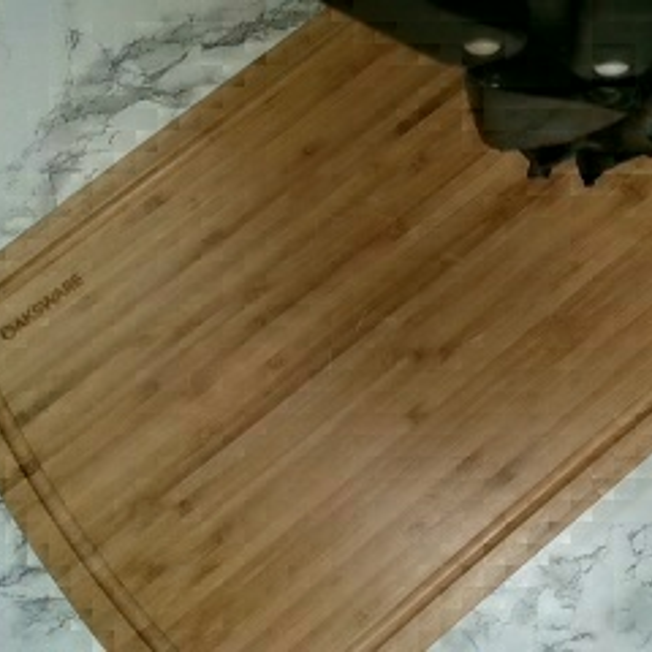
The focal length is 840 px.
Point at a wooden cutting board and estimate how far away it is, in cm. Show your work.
Position in the image: (376, 378)
Edge pixels: (214, 93), (549, 538)
Span in the image = √((549 − 214)² + (538 − 93)²) = 557 px
True span ≈ 29.6 cm
Depth = focal length × true span / span in the image = 840 × 29.6 / 557 = 44.6 cm
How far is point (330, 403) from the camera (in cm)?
42.2
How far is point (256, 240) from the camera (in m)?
0.443
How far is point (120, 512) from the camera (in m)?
0.419
